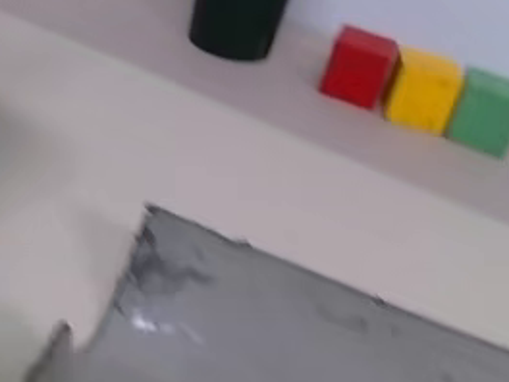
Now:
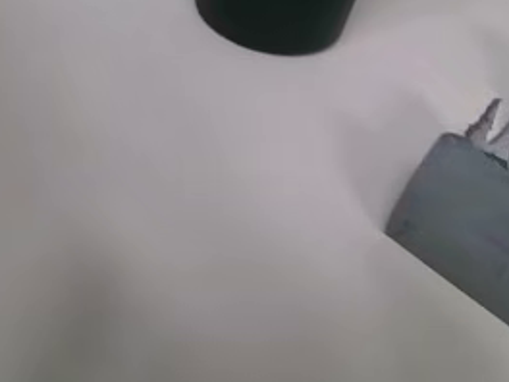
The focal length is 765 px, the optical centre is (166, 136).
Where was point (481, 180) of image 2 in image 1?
out of view
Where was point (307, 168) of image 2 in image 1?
out of view
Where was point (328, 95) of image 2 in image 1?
out of view
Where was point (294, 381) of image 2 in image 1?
out of view
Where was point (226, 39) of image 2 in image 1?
out of view
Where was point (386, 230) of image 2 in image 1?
out of view
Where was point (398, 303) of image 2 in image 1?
out of view
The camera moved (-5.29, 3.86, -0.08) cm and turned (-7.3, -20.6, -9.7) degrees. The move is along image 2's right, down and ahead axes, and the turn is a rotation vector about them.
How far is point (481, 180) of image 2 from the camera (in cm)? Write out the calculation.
Same point in image 1: out of view, so can't triangulate
Depth by eye ≈ 19.2 cm
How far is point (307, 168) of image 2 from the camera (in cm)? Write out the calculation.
Same point in image 1: out of view, so can't triangulate
Depth by eye ≈ 22.9 cm
